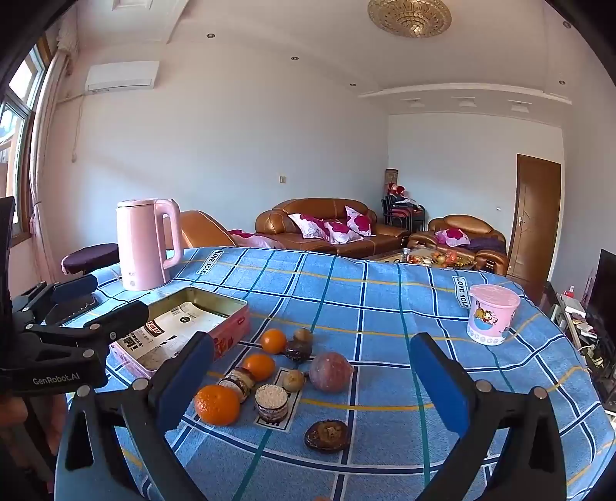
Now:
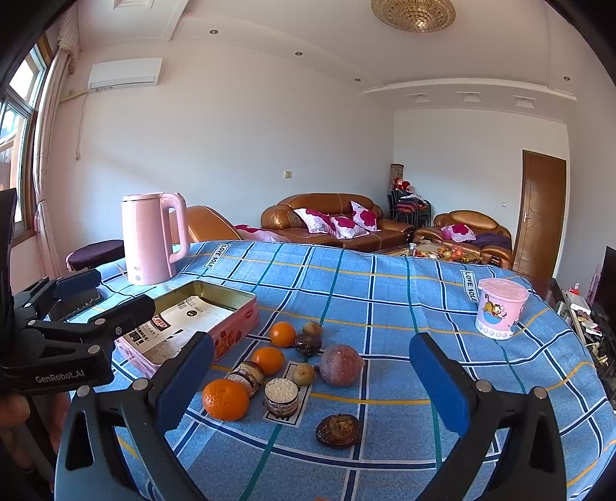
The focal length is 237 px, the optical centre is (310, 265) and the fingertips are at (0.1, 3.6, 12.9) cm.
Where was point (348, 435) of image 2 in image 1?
[336, 440]
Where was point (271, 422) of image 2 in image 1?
[261, 427]
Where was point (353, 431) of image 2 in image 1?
[341, 437]
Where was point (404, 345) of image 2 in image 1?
[394, 351]
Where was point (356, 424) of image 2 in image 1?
[344, 429]
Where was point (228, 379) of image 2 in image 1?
[219, 384]
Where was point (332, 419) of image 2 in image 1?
[321, 425]
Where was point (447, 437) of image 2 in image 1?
[435, 443]
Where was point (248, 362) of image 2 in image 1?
[239, 368]
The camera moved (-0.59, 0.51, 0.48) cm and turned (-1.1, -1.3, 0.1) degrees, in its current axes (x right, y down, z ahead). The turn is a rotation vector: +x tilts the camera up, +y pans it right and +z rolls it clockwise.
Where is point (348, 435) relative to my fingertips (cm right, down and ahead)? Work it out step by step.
Same point in image 1: (336, 440)
Lens distortion: too large to triangulate
Depth by eye: about 16.4 cm
Right of the camera: about 3.2 cm
Down from the camera: about 14.7 cm
Offset = (right, down, depth) - fingertips = (3.2, 14.7, 16.4) - (0.1, 3.6, 12.9) = (3.1, 11.1, 3.5) cm
Would the fingertips close on that exact spot? no
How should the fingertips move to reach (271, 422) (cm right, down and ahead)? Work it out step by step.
Same point in image 1: (261, 427)
Lens distortion: too large to triangulate
Depth by eye: about 19.2 cm
Right of the camera: about -3.9 cm
Down from the camera: about 15.4 cm
Offset = (right, down, depth) - fingertips = (-3.9, 15.4, 19.2) - (0.1, 3.6, 12.9) = (-4.0, 11.8, 6.3) cm
Would the fingertips close on that exact spot? no
